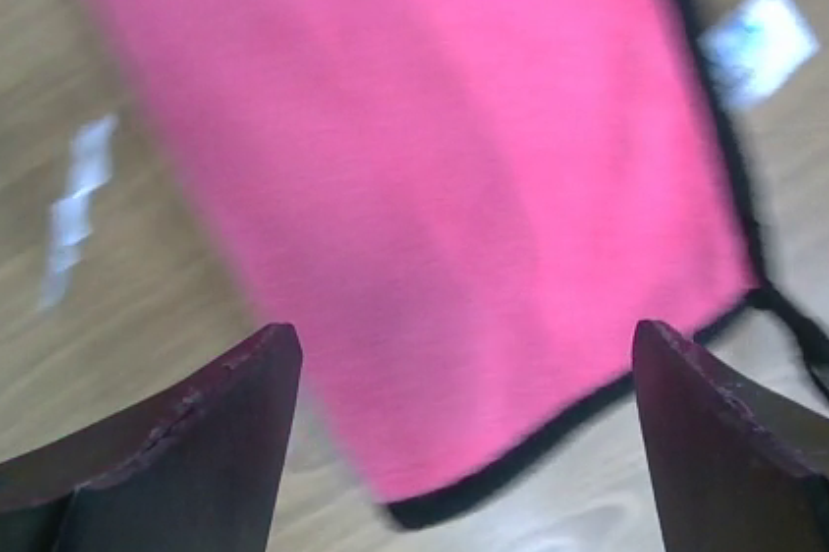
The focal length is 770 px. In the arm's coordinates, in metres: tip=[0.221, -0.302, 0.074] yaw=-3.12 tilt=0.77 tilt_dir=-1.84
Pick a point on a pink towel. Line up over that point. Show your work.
Pink towel: at (384, 4)
Where the gripper would land: (402, 271)
Gap right in the image ≈ -0.003 m
Gap up in the image ≈ 0.070 m
Image right, in the arm's axes = (cos(yaw), sin(yaw)) = (cos(-3.12), sin(-3.12)) = (-1.000, -0.022)
Image up, in the arm's axes = (-sin(yaw), cos(yaw)) = (0.022, -1.000)
Move = gap right × image right + gap up × image up = -0.003 × (-1.000, -0.022) + 0.070 × (0.022, -1.000) = (0.005, -0.070) m
Goal = tip + move = (0.221, -0.302) + (0.005, -0.070) = (0.226, -0.372) m
Distance to move = √(0.005² + (-0.070)²) = 0.070 m
Lined up already (within 0.02 m)? 0.070 ≥ 0.02, so no
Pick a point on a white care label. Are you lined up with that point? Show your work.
White care label: at (761, 44)
Where the gripper would land: (402, 271)
Gap right in the image ≈ 0.108 m
Gap up in the image ≈ 0.062 m
Image right, in the arm's axes = (cos(yaw), sin(yaw)) = (cos(-3.12), sin(-3.12)) = (-1.000, -0.022)
Image up, in the arm's axes = (-sin(yaw), cos(yaw)) = (0.022, -1.000)
Move = gap right × image right + gap up × image up = 0.108 × (-1.000, -0.022) + 0.062 × (0.022, -1.000) = (-0.107, -0.064) m
Goal = tip + move = (0.221, -0.302) + (-0.107, -0.064) = (0.114, -0.366) m
Distance to move = √((-0.107)² + (-0.064)²) = 0.125 m
Lined up (within 0.02 m)? 0.125 ≥ 0.02, so no
